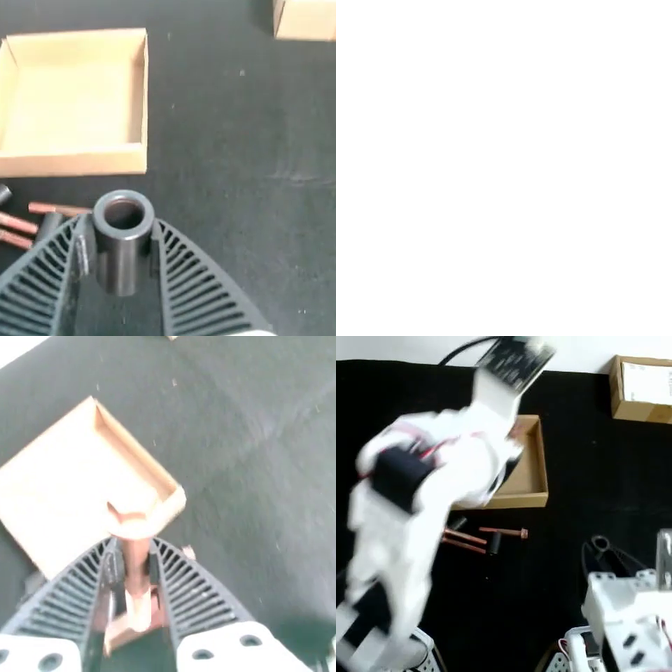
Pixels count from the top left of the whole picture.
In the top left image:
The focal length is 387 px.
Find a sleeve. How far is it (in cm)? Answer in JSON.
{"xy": [121, 251], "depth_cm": 12.3}
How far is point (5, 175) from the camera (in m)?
0.366
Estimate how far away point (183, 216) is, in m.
0.335
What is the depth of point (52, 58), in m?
0.446
